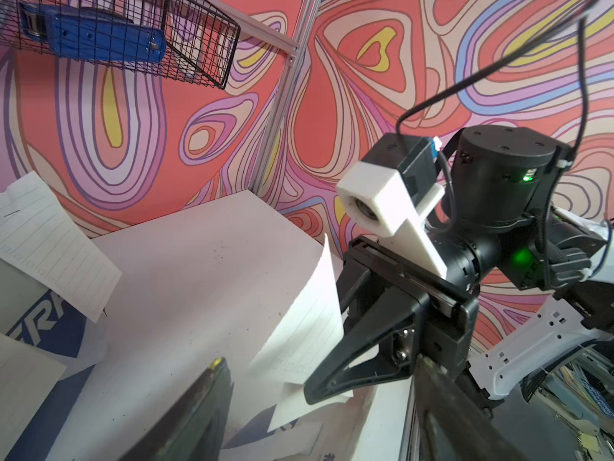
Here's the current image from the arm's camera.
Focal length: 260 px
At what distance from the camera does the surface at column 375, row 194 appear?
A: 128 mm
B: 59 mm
A: 128 mm
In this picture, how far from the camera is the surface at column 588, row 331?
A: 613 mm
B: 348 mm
B: 348 mm
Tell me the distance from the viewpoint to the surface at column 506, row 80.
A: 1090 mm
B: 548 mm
B: 548 mm
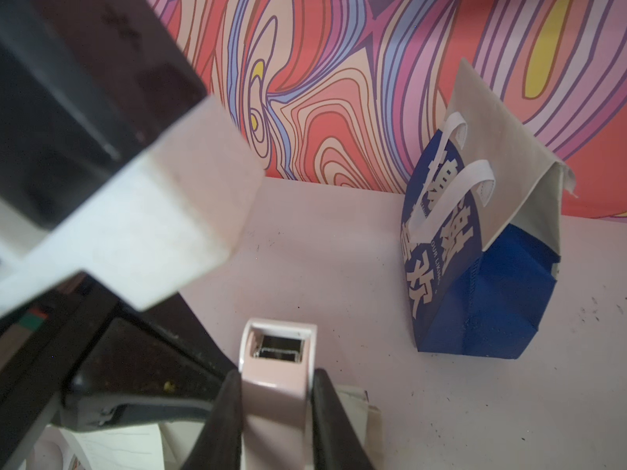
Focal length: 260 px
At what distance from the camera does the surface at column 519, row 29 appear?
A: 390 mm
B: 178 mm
A: 390 mm
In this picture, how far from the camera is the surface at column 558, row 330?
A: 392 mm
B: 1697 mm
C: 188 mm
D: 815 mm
A: 392 mm
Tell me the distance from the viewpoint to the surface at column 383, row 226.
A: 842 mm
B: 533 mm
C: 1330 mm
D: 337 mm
B: 533 mm
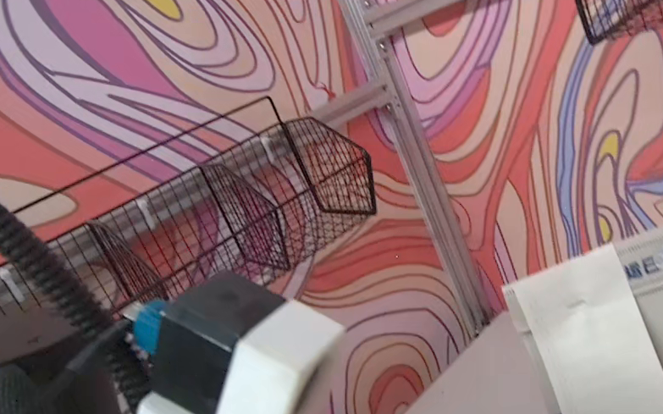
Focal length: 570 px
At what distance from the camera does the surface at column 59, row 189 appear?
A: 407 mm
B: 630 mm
B: 630 mm
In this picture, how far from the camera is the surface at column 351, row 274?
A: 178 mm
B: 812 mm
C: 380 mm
B: 812 mm
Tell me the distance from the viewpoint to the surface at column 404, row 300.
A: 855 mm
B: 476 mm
A: 855 mm
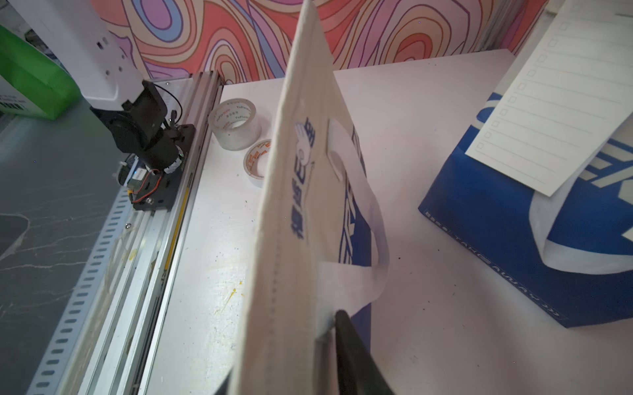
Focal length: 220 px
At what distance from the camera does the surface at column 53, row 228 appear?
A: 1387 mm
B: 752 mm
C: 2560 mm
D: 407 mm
D: 407 mm
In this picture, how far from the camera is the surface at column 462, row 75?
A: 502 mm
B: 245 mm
A: 502 mm
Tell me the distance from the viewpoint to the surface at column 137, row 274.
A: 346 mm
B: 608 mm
A: 346 mm
